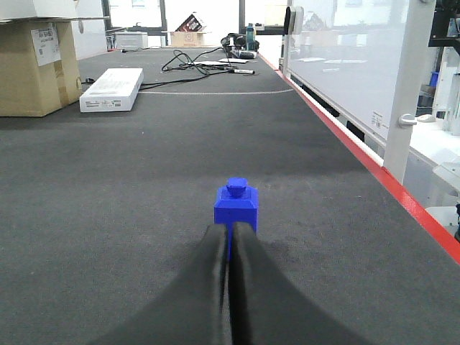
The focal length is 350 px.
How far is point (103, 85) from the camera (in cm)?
119.1
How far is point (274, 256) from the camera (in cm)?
42.0
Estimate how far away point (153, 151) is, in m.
0.749
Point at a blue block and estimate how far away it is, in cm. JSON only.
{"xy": [237, 200], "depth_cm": 38.2}
